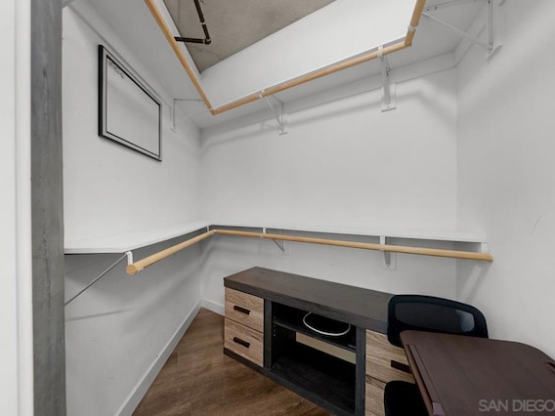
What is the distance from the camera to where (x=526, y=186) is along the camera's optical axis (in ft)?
2.61

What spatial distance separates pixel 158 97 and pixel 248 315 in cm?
191

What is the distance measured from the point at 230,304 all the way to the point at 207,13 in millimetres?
2190

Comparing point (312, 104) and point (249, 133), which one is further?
point (249, 133)

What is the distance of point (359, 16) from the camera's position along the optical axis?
1.37 metres

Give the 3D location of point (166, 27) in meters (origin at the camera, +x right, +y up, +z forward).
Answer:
(-0.55, 0.91, 1.07)

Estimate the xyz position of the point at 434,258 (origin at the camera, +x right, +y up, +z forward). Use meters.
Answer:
(1.05, -0.33, 1.37)

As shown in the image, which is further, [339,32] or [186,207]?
[186,207]

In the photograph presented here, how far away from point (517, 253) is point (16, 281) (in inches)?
62.0

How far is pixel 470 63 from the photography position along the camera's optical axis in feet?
3.75

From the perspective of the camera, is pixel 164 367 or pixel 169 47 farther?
pixel 164 367

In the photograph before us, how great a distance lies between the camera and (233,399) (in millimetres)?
1400

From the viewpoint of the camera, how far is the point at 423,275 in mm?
1399

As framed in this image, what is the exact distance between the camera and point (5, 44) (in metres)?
0.45

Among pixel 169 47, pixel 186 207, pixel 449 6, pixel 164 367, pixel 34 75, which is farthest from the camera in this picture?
pixel 186 207

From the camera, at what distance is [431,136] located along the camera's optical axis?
4.50ft

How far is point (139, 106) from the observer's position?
149 cm

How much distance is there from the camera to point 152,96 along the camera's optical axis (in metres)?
1.65

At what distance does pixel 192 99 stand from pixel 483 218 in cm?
234

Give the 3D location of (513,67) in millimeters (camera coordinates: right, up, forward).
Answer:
(992, 588, 849)

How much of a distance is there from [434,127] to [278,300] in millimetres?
1592

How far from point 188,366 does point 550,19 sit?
106 inches

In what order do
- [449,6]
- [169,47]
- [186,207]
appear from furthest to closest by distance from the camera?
[186,207] → [169,47] → [449,6]
